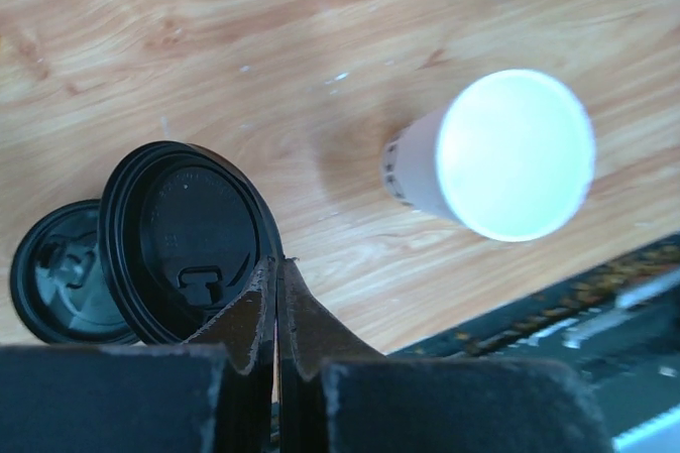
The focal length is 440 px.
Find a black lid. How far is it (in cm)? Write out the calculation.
Pixel: (189, 233)
Edges: (109, 287), (242, 174)
Span in pixels = sqrt((242 - 109)**2 + (287 - 174)**2) = 175 px
Real span ~ 7.4 cm
Depth = focal length * real span / span in pixels = 440 * 7.4 / 175 = 18.6 cm
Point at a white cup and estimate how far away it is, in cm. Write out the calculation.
Pixel: (488, 164)
Edges: (454, 101), (544, 236)
Span in pixels = sqrt((544 - 454)**2 + (236 - 101)**2) = 162 px
Real span ~ 8.4 cm
Depth = focal length * real span / span in pixels = 440 * 8.4 / 162 = 22.8 cm
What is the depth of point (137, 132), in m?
0.296
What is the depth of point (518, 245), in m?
0.350
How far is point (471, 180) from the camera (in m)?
0.221
